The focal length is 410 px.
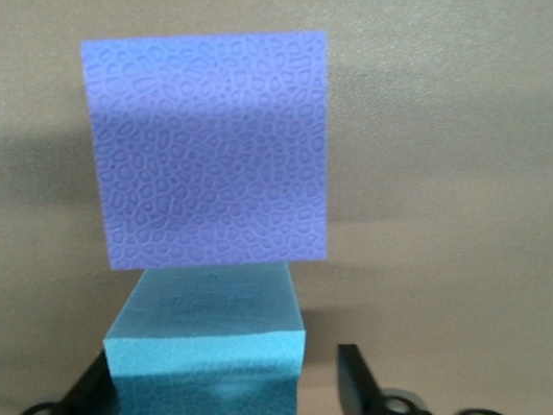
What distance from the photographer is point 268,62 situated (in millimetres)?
91

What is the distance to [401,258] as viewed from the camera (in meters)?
0.17

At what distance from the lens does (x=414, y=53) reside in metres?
0.15

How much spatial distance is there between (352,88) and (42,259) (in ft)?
0.47

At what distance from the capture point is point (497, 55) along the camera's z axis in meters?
0.16

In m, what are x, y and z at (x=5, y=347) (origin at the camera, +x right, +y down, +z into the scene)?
(-0.122, 0.063, 0.174)

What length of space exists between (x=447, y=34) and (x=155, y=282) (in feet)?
0.46

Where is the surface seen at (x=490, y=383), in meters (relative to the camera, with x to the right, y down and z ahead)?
(0.102, 0.084, 0.194)

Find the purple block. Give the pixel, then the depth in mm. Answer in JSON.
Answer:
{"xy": [207, 148], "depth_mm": 95}

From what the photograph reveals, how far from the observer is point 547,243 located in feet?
0.58

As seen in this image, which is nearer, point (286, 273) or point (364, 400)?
point (364, 400)

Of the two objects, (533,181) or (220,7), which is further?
(533,181)

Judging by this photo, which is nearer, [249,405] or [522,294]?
[249,405]

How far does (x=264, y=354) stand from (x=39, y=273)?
113 mm

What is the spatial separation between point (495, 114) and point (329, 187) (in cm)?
7.1

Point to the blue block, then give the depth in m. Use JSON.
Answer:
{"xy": [205, 376], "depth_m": 0.113}

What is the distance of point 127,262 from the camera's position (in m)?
0.10

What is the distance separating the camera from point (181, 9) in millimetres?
146

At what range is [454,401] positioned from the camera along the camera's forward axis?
19.5cm
